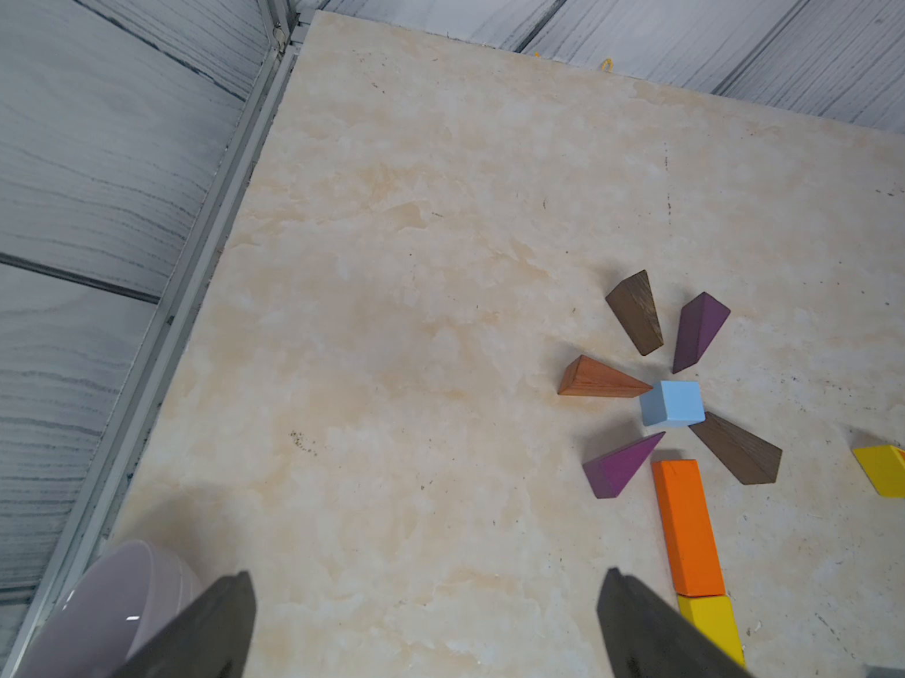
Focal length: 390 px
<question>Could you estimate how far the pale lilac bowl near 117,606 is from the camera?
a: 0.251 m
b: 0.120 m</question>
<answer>a</answer>
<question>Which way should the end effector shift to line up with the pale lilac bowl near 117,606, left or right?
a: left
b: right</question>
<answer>a</answer>
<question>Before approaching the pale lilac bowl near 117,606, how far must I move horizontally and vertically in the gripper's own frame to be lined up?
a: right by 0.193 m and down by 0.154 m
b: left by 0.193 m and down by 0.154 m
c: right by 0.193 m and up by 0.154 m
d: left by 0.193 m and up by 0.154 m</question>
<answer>b</answer>
